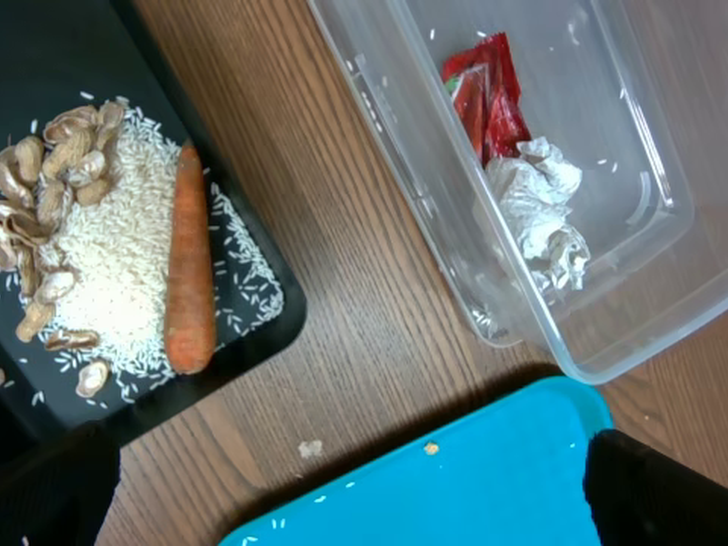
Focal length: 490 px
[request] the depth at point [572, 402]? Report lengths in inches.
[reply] Depth: 14.1 in.
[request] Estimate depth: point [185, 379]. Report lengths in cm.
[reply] About 28.9 cm from the camera.
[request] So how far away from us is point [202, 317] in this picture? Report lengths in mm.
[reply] 264 mm, roughly.
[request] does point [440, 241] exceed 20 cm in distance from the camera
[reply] yes
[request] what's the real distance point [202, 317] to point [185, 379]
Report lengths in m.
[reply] The distance is about 0.050 m.
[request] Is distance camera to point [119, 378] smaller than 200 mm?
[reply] no
